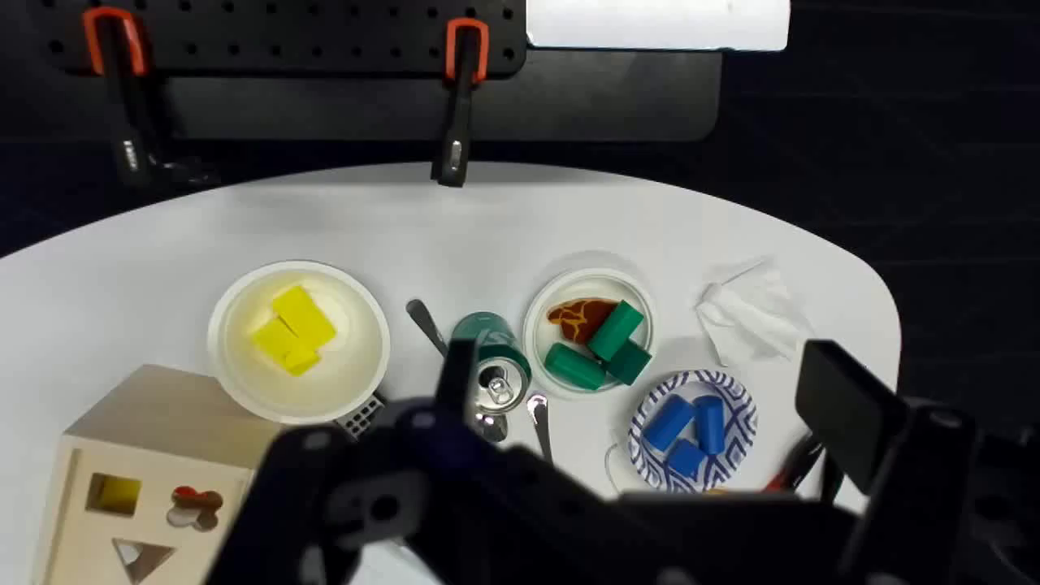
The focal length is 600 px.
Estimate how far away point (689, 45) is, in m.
0.523
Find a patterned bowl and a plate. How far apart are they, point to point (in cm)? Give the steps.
Patterned bowl: pixel (740, 423), depth: about 71.0 cm
Plate: pixel (533, 337), depth: about 63.7 cm
Offset across the image: about 27.0 cm
Depth offset = 71.0 - 63.7 = 7.3 cm
Straight-line distance = sqrt(offset across the image^2 + depth offset^2) = sqrt(27.0^2 + 7.3^2) = 28.0 cm
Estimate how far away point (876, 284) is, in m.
0.716
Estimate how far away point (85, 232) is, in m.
0.537
